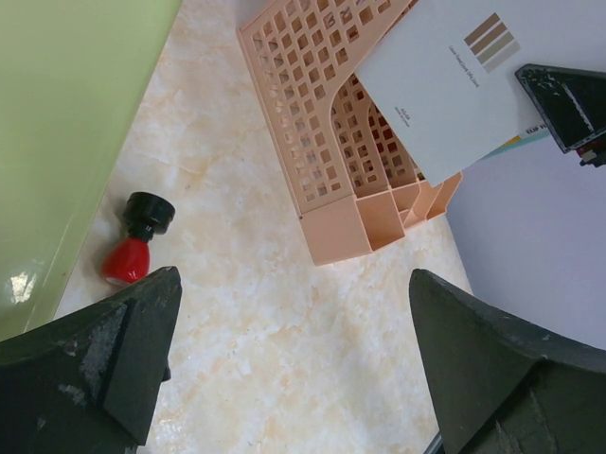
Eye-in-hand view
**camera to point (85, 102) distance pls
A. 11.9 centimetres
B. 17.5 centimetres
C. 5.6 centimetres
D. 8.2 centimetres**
B

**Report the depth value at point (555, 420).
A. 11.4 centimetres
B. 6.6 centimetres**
B

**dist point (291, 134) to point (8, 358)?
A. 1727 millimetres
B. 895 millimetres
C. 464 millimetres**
C

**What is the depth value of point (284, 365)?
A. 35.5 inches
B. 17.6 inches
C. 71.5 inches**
B

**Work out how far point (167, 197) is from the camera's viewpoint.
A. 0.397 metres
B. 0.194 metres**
A

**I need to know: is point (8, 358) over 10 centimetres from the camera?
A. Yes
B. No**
B

